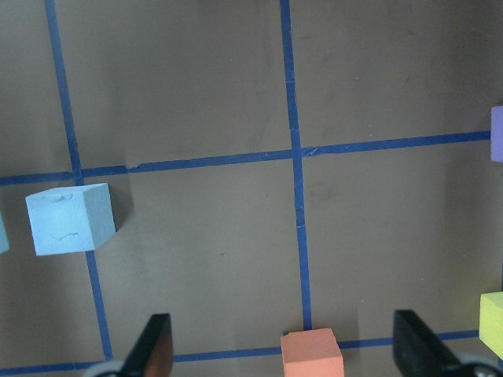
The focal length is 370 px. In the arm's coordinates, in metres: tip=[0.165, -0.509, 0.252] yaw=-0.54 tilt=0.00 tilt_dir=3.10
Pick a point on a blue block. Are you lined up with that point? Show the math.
Blue block: at (71, 217)
Going straight down, the gripper lands at: (265, 214)
Offset right in the picture ≈ -0.188 m
Offset up in the picture ≈ 0.012 m
Picture right, in the arm's axes = (cos(yaw), sin(yaw)) = (cos(-0.54), sin(-0.54)) = (0.858, -0.514)
Picture up, in the arm's axes = (-sin(yaw), cos(yaw)) = (0.514, 0.858)
Move = offset right × picture right + offset up × picture up = -0.188 × (0.858, -0.514) + 0.012 × (0.514, 0.858) = (-0.155, 0.107) m
New position = tip + move = (0.165, -0.509) + (-0.155, 0.107) = (0.010, -0.402) m
Length of the move = √((-0.155)² + 0.107²) = 0.188 m
Lined up (within 0.02 m)? 0.188 ≥ 0.02, so no
